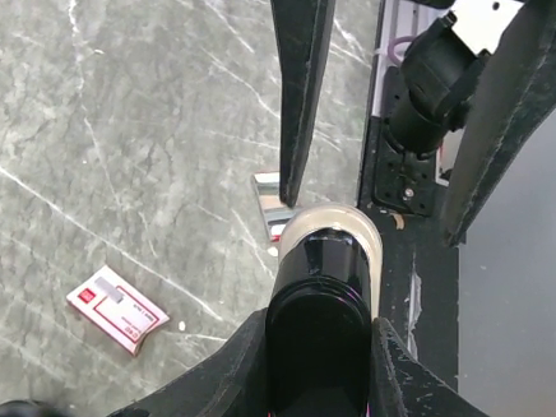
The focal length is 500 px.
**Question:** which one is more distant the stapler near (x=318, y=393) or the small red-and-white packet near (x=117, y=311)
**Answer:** the small red-and-white packet

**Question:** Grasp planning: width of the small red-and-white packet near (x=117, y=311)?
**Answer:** 38 millimeters

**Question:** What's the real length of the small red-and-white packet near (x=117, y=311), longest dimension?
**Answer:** 63 millimeters

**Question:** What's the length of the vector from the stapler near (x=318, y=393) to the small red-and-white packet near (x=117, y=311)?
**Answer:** 339 millimeters

